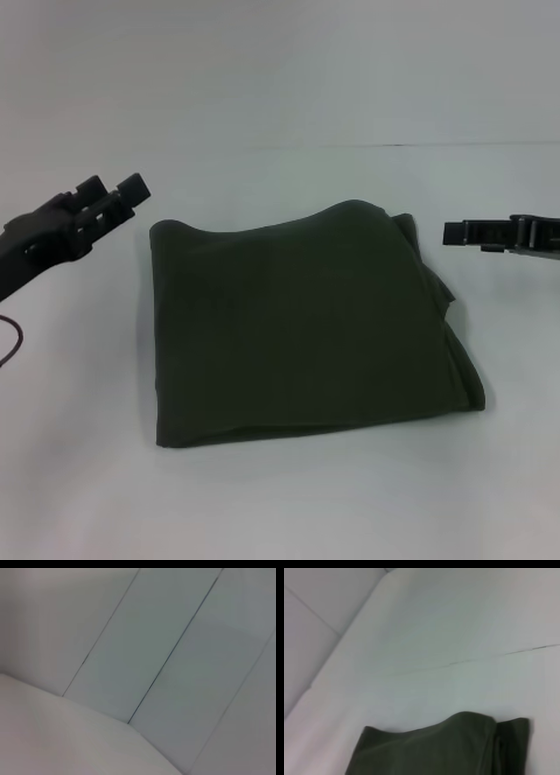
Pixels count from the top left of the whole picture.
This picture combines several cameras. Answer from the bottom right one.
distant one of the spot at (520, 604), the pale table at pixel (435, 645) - The pale table at pixel (435, 645)
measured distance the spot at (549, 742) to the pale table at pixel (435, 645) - 0.30m
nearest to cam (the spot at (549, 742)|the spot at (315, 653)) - The spot at (549, 742)
